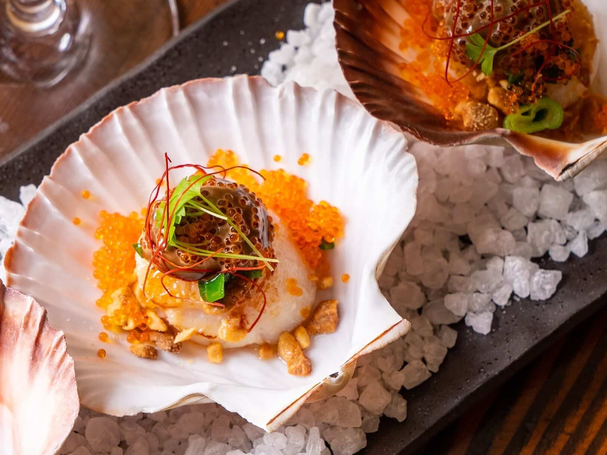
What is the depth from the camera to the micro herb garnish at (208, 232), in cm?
53.4
